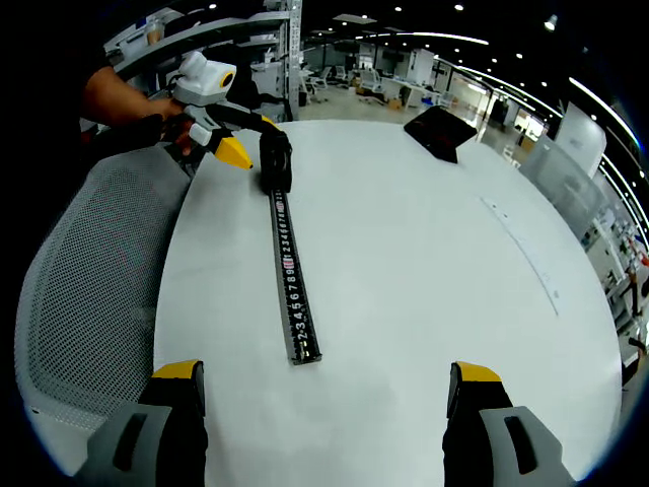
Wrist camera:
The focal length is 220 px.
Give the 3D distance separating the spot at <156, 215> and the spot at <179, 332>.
roughly 209 millimeters

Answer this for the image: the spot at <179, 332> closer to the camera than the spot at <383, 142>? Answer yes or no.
yes

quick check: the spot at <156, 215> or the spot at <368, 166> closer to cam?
Looks like the spot at <156, 215>.

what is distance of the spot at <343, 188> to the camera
325 millimeters.

